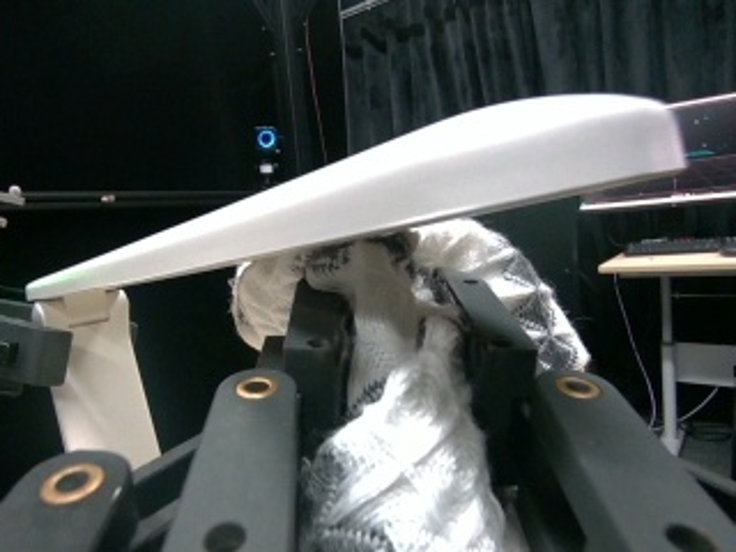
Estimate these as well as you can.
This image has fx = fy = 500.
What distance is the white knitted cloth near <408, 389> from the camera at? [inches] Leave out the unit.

2.9

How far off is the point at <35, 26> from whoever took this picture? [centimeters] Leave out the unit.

106.8

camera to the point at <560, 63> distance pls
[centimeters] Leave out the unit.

206.4

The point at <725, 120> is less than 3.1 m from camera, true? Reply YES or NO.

YES

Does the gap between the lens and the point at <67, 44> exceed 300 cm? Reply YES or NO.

NO

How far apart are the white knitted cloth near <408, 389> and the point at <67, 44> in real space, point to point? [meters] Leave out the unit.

1.387

